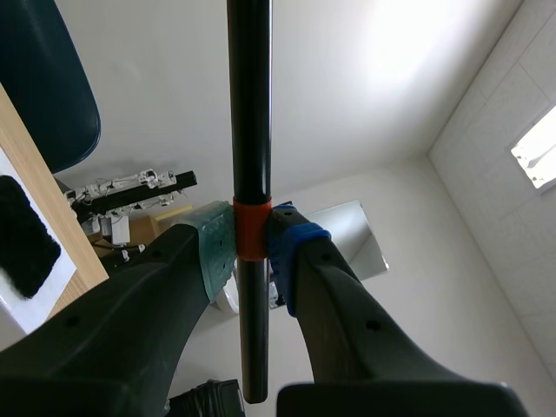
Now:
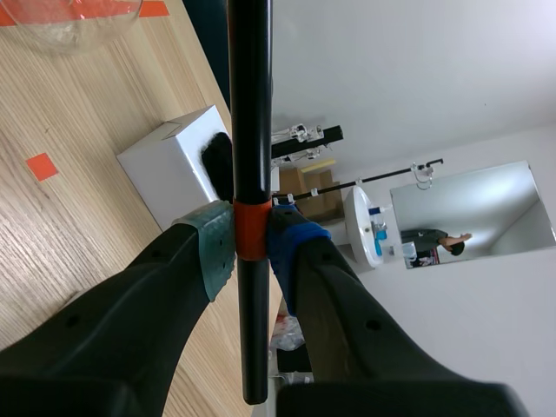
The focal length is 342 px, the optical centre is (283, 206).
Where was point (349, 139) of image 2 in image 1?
[203, 184]
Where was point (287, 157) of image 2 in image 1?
[138, 205]
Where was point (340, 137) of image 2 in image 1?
[194, 183]
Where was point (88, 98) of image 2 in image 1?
out of view
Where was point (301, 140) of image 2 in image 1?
[151, 186]
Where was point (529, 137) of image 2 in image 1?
[358, 180]
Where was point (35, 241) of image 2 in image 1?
out of view
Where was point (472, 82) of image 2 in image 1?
[310, 133]
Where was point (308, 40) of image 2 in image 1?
[153, 84]
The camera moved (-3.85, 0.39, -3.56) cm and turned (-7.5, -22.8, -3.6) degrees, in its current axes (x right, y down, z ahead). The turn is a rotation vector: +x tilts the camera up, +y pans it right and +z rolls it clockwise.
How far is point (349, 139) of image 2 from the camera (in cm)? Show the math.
In image 1: (203, 184)
Lens distortion: small
Corrected for the turn = (203, 184) rotated by (7.5, 22.8, 3.6) degrees = (344, 138)
Disparity in x = 344 - 349 = -5 px, too small to triangulate
Estimated depth ≈ 231.9 cm
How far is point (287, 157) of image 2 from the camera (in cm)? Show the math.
In image 1: (138, 205)
Lens distortion: small
Corrected for the turn = (138, 205) rotated by (7.5, 22.8, 3.6) degrees = (283, 157)
Disparity in x = 283 - 287 = -4 px, too small to triangulate
Estimated depth ≈ 229.2 cm
